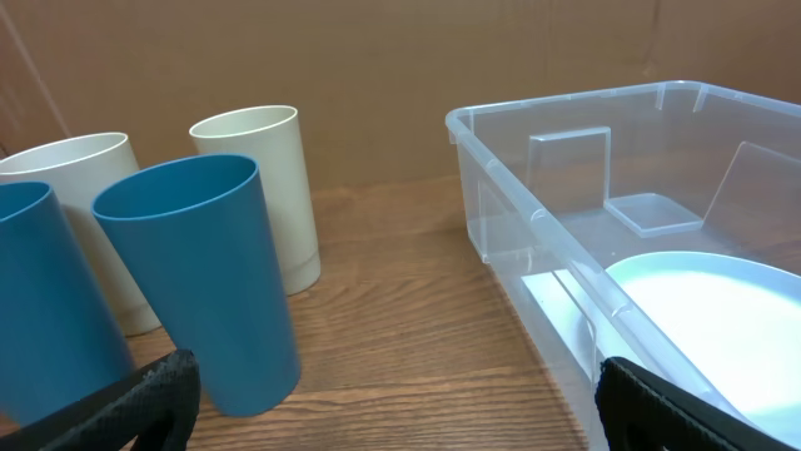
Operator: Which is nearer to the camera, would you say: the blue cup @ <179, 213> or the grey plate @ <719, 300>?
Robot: Going with the blue cup.
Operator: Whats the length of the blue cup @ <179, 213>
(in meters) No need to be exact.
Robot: 0.18 meters end to end.
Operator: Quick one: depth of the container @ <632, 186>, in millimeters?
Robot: Estimated at 472 millimeters.
